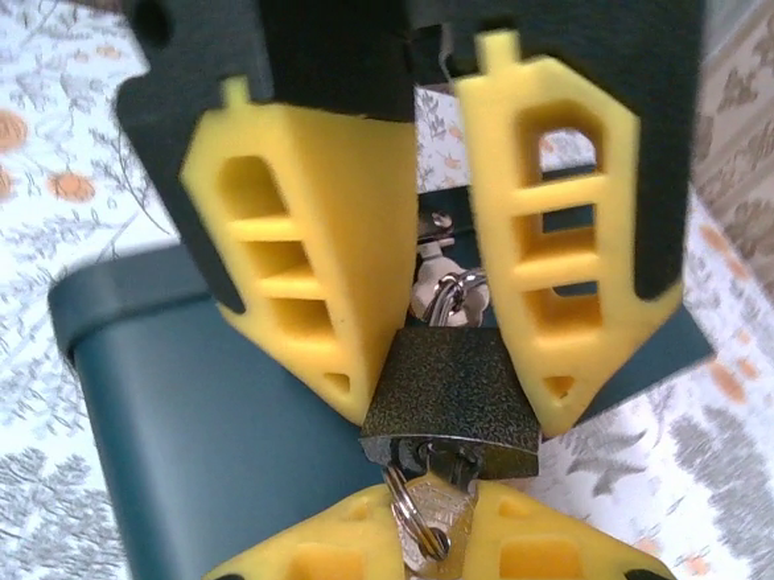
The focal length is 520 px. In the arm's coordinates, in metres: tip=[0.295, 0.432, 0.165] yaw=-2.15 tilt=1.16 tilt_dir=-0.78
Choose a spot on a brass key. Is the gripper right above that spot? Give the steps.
Brass key: pixel (425, 522)
Going straight down, the gripper lands at: (433, 513)
Offset right in the image: about -0.006 m
Offset up in the image: about -0.005 m
Image right, in the arm's axes = (cos(yaw), sin(yaw)) = (cos(-2.15), sin(-2.15)) = (-0.547, -0.837)
Image up, in the arm's axes = (-sin(yaw), cos(yaw)) = (0.837, -0.547)
Move = offset right * image right + offset up * image up = -0.006 * (-0.547, -0.837) + (-0.005) * (0.837, -0.547) = (-0.001, 0.008) m
Target = tip + move = (0.295, 0.432) + (-0.001, 0.008) = (0.294, 0.440) m
Length of the move = sqrt((-0.001)^2 + 0.008^2) = 0.008 m
Lined up (within 0.02 m)? 0.008 < 0.02, so yes
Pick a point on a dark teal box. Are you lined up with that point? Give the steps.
Dark teal box: pixel (197, 397)
Going straight down, the gripper lands at: (433, 513)
Offset right in the image: about -0.044 m
Offset up in the image: about 0.022 m
Image right, in the arm's axes = (cos(yaw), sin(yaw)) = (cos(-2.15), sin(-2.15)) = (-0.547, -0.837)
Image up, in the arm's axes = (-sin(yaw), cos(yaw)) = (0.837, -0.547)
Move = offset right * image right + offset up * image up = -0.044 * (-0.547, -0.837) + 0.022 * (0.837, -0.547) = (0.042, 0.025) m
Target = tip + move = (0.295, 0.432) + (0.042, 0.025) = (0.337, 0.457) m
Length of the move = sqrt(0.042^2 + 0.025^2) = 0.049 m
Lined up (within 0.02 m)? 0.049 >= 0.02, so no
